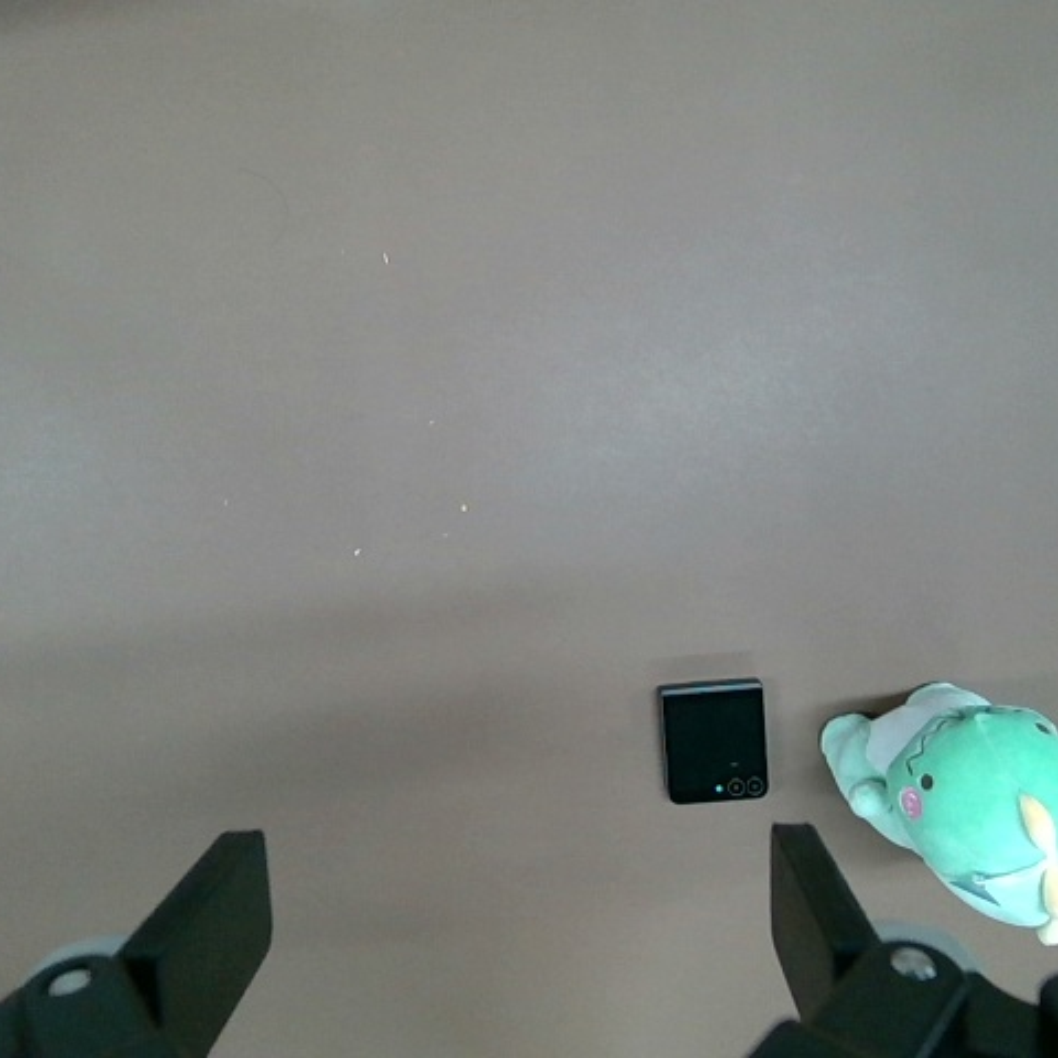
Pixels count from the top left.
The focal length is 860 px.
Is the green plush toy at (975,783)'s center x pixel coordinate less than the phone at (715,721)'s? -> No
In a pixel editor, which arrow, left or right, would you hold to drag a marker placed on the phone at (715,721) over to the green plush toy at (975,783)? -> Right
